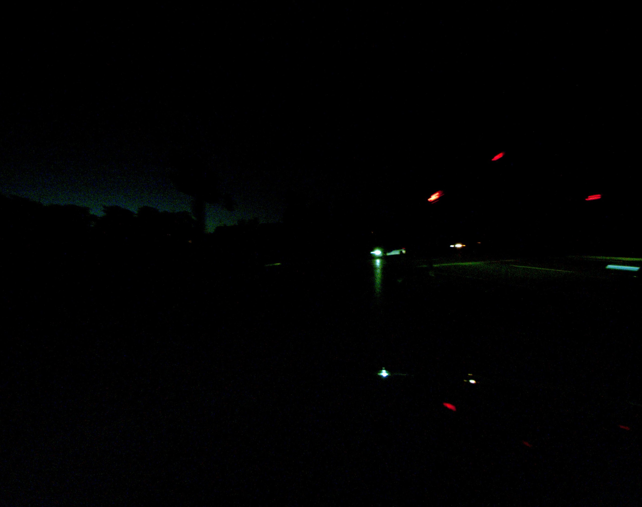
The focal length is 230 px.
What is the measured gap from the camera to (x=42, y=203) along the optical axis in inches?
1599

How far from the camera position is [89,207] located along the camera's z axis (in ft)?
135

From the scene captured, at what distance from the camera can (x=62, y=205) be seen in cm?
3999

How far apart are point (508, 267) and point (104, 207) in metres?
53.6

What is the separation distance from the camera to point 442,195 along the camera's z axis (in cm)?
4784

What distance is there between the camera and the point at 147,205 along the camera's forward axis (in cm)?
6324

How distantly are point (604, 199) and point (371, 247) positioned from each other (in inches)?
1122

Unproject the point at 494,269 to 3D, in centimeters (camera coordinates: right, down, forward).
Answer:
(932, 72, 1223)

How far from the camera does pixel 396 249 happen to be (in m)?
26.8

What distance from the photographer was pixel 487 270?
11.9 m

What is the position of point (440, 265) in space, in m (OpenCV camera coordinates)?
(7.91, 0.64, 15.05)

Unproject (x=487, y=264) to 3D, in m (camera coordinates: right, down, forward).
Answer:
(10.51, 0.53, 14.36)

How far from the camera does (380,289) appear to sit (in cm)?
883

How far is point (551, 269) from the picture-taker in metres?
10.9
